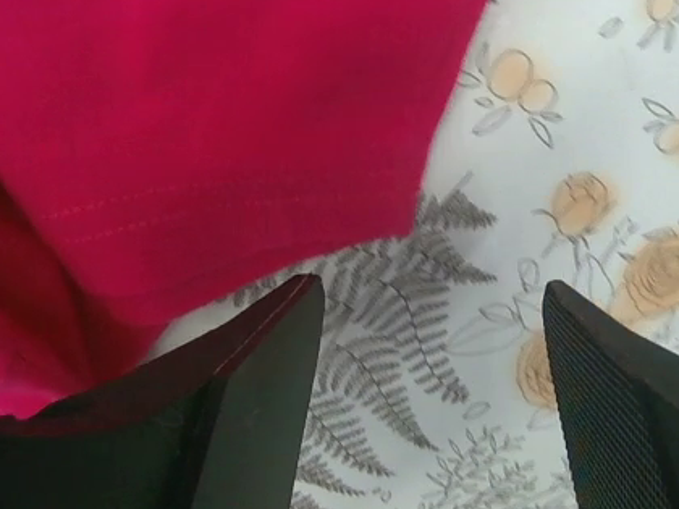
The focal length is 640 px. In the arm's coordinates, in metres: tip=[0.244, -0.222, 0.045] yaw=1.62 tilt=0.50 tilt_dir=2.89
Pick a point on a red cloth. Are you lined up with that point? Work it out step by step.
Red cloth: pixel (199, 23)
Where the gripper would land: (411, 234)
Error right in the image: about -0.043 m
Error up in the image: about 0.061 m
Image right, in the arm's axes = (cos(yaw), sin(yaw)) = (cos(1.62), sin(1.62)) = (-0.049, 0.999)
Image up, in the arm's axes = (-sin(yaw), cos(yaw)) = (-0.999, -0.049)
Move = error right * image right + error up * image up = -0.043 * (-0.049, 0.999) + 0.061 * (-0.999, -0.049) = (-0.059, -0.046) m
Target = tip + move = (0.244, -0.222) + (-0.059, -0.046) = (0.185, -0.268) m
Length of the move = sqrt((-0.059)^2 + (-0.046)^2) = 0.075 m
Lined up (within 0.02 m)? 0.075 >= 0.02, so no
